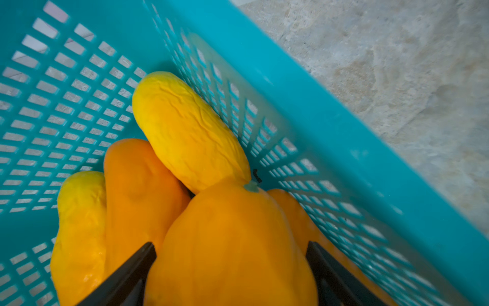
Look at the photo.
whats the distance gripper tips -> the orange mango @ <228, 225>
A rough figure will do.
Approximately 3 cm.
